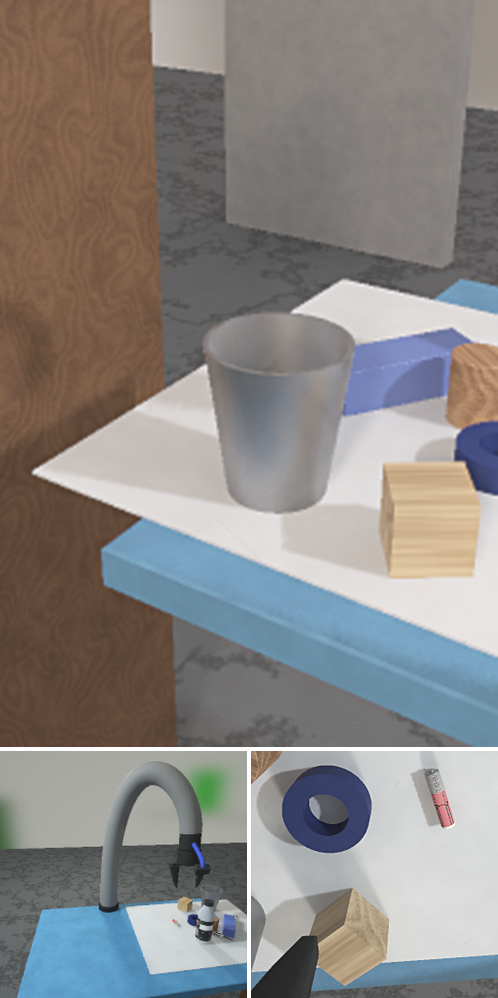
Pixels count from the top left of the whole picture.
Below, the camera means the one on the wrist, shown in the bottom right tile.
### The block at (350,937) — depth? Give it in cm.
29.0 centimetres

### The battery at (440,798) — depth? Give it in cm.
25.7 centimetres

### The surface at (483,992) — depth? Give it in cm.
160.3 centimetres

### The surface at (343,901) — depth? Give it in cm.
31.5 centimetres

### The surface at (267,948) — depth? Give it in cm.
36.7 centimetres

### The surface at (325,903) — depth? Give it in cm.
33.2 centimetres

